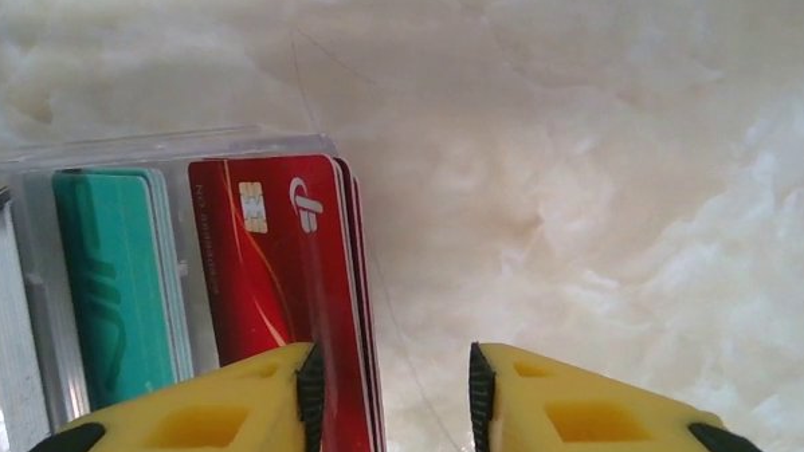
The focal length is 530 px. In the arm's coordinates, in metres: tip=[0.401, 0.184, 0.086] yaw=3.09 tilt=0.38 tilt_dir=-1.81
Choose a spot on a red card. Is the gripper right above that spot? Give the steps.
Red card: at (267, 285)
Where the gripper would land: (378, 260)
Gap right in the picture ≈ -0.025 m
Gap up in the picture ≈ 0.012 m (measured parallel to the ground, though from here the point appears below the landing spot)
Picture right, in the arm's axes = (cos(yaw), sin(yaw)) = (cos(3.09), sin(3.09)) = (-0.999, 0.052)
Picture up, in the arm's axes = (-sin(yaw), cos(yaw)) = (-0.052, -0.999)
Move = gap right · picture right + gap up · picture up = -0.025 · (-0.999, 0.052) + 0.012 · (-0.052, -0.999) = (0.024, -0.013) m
Goal = tip + move = (0.401, 0.184) + (0.024, -0.013) = (0.425, 0.171) m
Length of the move = √(0.024² + (-0.013)²) = 0.027 m
Lined up (within 0.02 m)? 0.027 ≥ 0.02, so no
